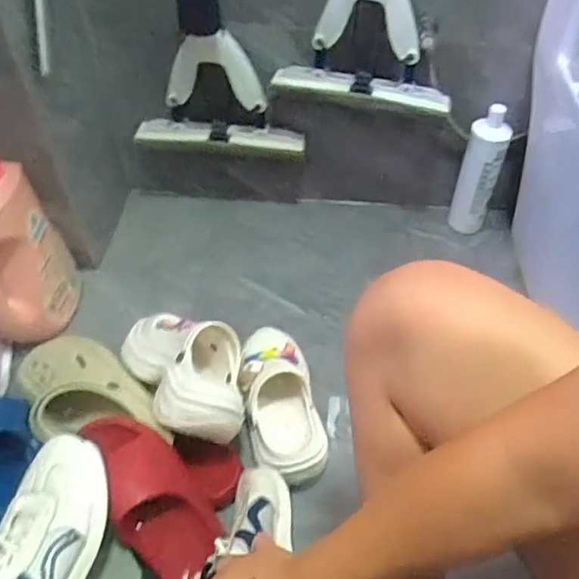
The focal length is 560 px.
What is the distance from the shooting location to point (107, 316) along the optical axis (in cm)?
105.6

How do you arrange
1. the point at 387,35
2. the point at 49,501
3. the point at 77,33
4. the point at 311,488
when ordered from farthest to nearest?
the point at 77,33
the point at 387,35
the point at 311,488
the point at 49,501

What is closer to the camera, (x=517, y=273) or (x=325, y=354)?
(x=325, y=354)

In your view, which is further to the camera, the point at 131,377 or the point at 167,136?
the point at 167,136

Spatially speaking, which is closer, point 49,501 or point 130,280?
point 49,501

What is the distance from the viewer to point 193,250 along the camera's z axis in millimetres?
1174

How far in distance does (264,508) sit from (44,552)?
8.80 inches

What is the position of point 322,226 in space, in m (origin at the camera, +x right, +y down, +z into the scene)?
(0.073, -0.129, 1.186)

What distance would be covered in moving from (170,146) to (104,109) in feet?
0.479

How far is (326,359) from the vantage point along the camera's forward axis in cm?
95.8

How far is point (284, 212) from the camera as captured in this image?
122.8cm

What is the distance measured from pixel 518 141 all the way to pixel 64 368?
2.918ft

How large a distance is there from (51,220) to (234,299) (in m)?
0.322

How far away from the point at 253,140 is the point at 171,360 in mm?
513

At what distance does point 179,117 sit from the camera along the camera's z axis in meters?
1.148

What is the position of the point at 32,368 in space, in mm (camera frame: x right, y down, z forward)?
(-368, 117, 868)

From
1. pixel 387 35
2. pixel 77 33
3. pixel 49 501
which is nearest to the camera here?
pixel 49 501

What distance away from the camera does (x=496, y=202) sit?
44.42 inches

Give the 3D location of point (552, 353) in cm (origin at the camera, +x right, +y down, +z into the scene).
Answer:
(20.8, 5.0, 42.1)

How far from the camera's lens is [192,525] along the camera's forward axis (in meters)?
0.684

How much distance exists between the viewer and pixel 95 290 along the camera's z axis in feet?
3.541

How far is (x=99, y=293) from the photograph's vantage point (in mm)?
1076

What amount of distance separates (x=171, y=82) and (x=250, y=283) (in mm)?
395
